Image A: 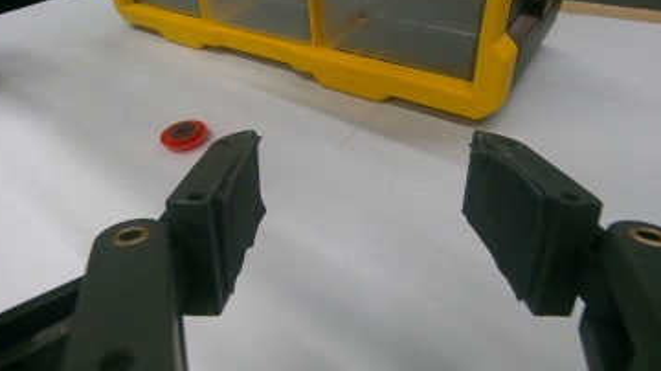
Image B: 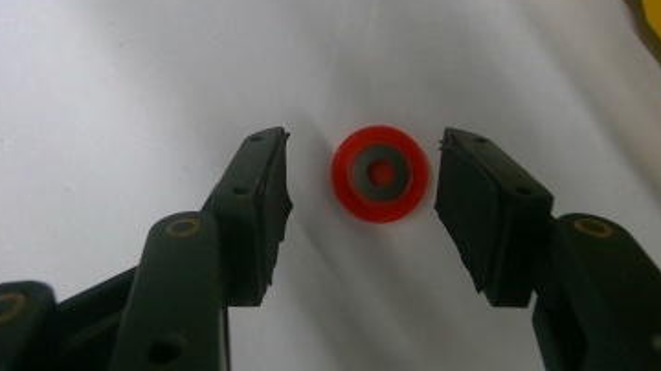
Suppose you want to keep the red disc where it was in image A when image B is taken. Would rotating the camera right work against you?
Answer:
no
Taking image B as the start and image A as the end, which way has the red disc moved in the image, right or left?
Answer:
left
